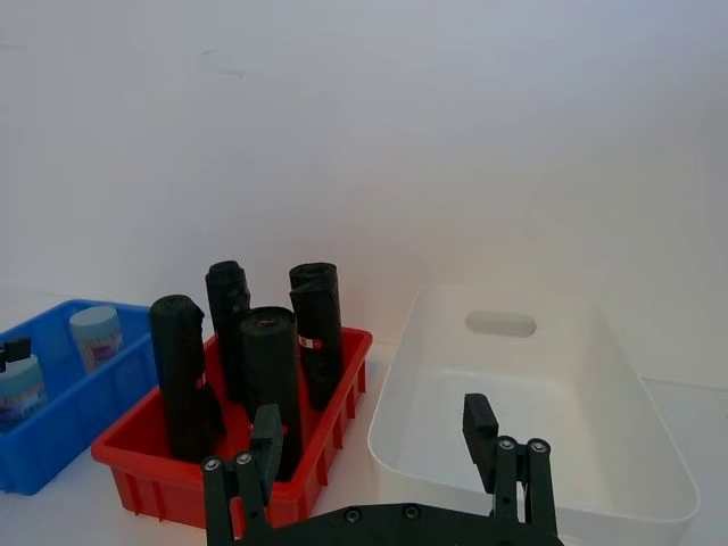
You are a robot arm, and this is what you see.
the surface at [354, 83] distance from the surface at [688, 431] = 525 mm
the surface at [248, 238] distance from the surface at [614, 527] = 523 mm
the surface at [592, 122] distance from the surface at [448, 300] = 243 mm
measured depth of the surface at [248, 238] = 629 mm
the surface at [528, 361]/the surface at [614, 527] closer to camera = the surface at [614, 527]
